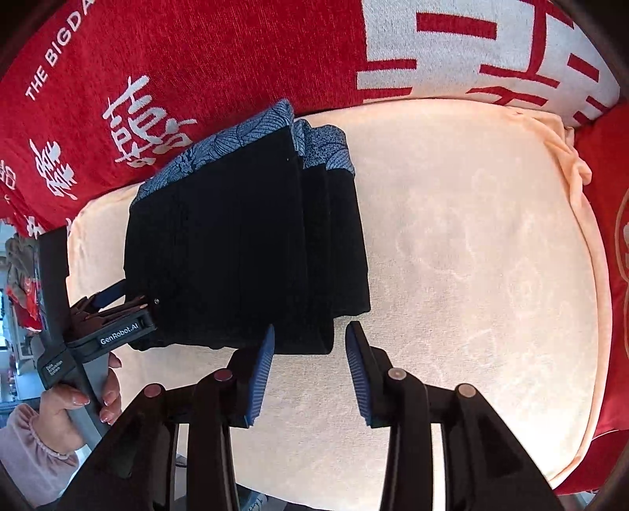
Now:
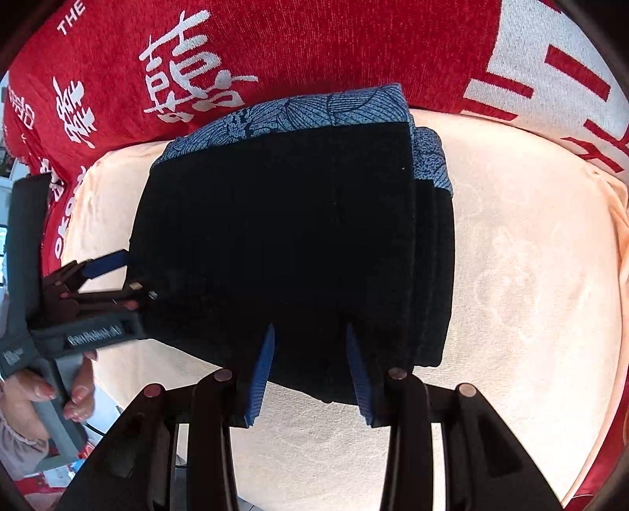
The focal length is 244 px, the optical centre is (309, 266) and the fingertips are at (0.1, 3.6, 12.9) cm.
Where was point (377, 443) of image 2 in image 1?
[343, 399]
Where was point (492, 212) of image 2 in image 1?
[403, 177]
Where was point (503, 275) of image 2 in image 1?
[424, 227]
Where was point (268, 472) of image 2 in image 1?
[262, 448]
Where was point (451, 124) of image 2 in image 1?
[356, 115]
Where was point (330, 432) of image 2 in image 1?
[300, 394]
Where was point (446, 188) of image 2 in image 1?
[344, 167]
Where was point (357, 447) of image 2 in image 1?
[327, 406]
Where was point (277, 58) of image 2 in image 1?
[205, 102]
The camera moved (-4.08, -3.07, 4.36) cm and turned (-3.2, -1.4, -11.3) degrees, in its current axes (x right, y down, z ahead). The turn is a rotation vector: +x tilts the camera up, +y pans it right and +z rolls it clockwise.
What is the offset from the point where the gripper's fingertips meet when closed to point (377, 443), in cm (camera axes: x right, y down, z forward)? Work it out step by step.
Same point in image 1: (343, 399)
Lens distortion: too large to triangulate
Depth by eye ~ 14.7 cm
Right of the camera ~ 5.3 cm
Down from the camera ~ 13.8 cm
Offset = (right, down, depth) - fingertips = (5.3, 13.8, 14.7) - (0.1, 3.6, 12.9) = (5.2, 10.2, 1.8) cm
Would the fingertips close on that exact spot? no
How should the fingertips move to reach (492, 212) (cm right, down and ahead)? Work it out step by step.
Same point in image 1: (403, 177)
Lens distortion: too large to triangulate
Depth by eye ~ 14.9 cm
Right of the camera ~ 14.5 cm
Down from the camera ~ -4.3 cm
Offset = (right, down, depth) - fingertips = (14.5, -4.3, 14.9) - (0.1, 3.6, 12.9) = (14.4, -7.9, 2.0) cm
Would the fingertips close on that exact spot? no
